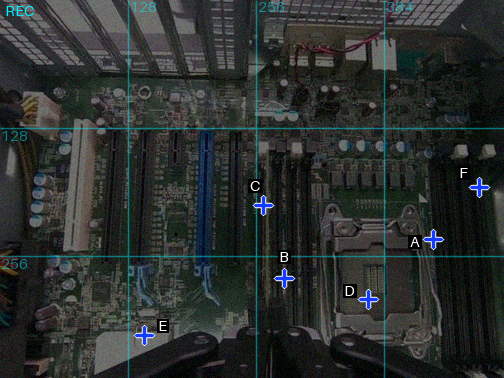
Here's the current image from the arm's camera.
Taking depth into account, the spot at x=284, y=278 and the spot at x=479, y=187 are 156 millimetres apart.
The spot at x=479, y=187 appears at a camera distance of 222 millimetres.
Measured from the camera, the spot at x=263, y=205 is 214 millimetres away.
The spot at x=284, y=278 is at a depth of 209 millimetres.
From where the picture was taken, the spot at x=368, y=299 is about 209 millimetres away.
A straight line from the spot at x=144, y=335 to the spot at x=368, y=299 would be 150 millimetres long.
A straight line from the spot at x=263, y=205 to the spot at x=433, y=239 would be 124 millimetres long.
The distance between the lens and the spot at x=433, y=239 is 219 millimetres.
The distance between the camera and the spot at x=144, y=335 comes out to 197 millimetres.
